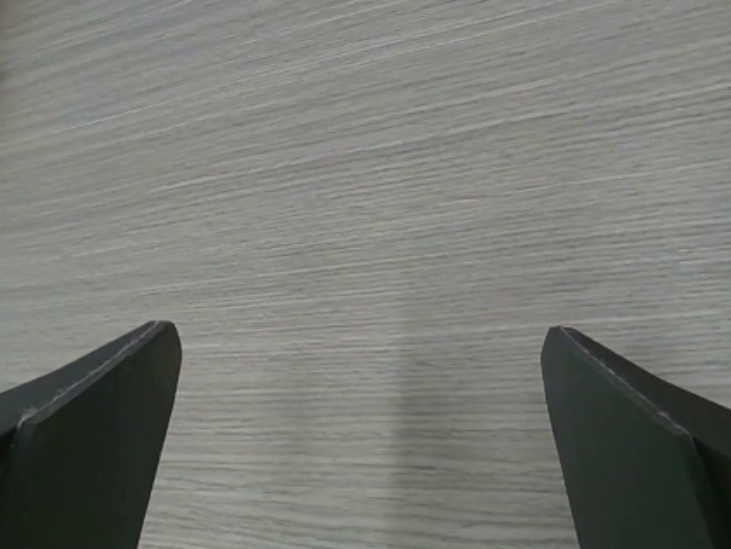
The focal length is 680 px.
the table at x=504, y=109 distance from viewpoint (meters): 0.265
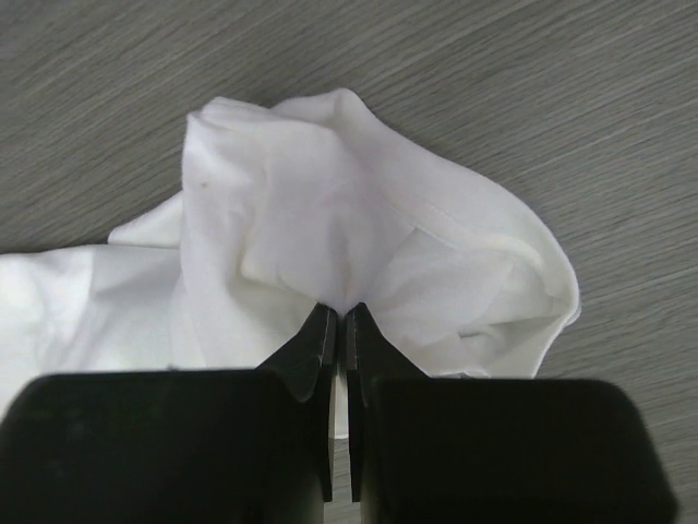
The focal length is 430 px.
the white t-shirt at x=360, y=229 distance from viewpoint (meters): 0.156
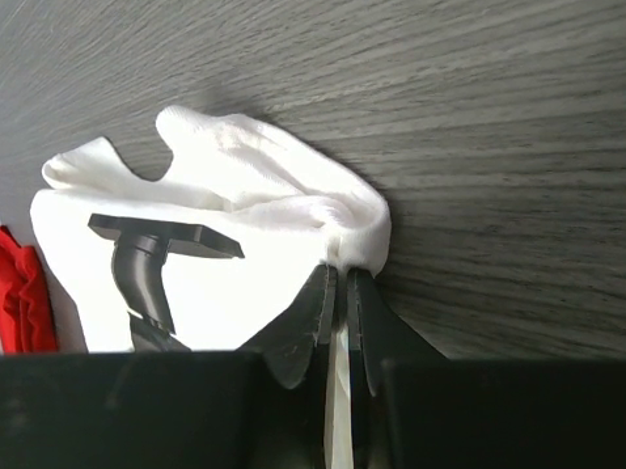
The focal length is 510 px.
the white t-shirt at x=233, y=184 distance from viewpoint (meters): 0.182
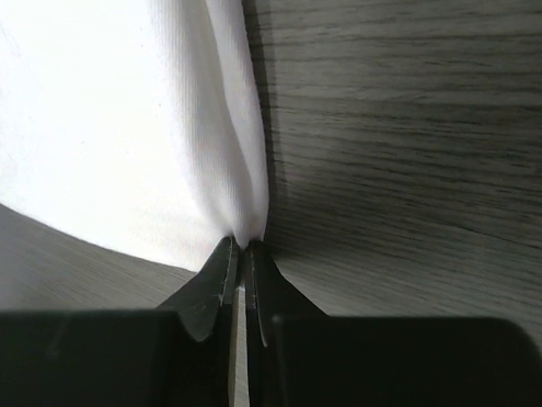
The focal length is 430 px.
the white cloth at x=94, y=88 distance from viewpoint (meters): 0.143
